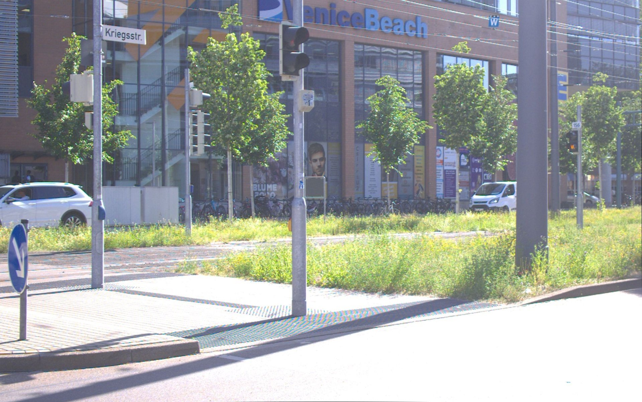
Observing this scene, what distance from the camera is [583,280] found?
1559 cm

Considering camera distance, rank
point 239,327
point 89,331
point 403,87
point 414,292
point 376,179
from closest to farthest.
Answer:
point 89,331
point 239,327
point 414,292
point 403,87
point 376,179

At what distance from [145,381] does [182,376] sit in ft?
1.09

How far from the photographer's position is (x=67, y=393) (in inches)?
327

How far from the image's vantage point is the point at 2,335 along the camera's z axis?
10.1 metres

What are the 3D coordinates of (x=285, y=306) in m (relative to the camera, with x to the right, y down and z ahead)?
(-0.39, 1.27, 13.37)

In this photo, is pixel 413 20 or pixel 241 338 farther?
pixel 413 20

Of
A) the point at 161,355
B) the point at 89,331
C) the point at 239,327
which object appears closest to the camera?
the point at 161,355

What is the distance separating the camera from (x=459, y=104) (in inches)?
1681

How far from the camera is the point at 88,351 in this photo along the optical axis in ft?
30.7

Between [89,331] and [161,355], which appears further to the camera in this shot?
[89,331]

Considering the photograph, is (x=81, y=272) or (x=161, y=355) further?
(x=81, y=272)

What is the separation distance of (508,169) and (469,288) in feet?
171

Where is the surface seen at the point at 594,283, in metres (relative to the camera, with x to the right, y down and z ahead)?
(3.69, 1.15, 15.35)

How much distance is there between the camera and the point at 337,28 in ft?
224

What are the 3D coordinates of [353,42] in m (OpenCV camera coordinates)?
(2.13, -9.30, 69.42)

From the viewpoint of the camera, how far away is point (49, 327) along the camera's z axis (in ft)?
34.8

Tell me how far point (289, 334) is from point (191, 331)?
1005 millimetres

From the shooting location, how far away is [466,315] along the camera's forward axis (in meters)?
12.9

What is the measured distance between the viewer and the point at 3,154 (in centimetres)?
5320

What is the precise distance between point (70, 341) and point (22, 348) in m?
0.50

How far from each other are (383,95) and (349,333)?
158ft

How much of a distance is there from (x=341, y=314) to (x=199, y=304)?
184 centimetres
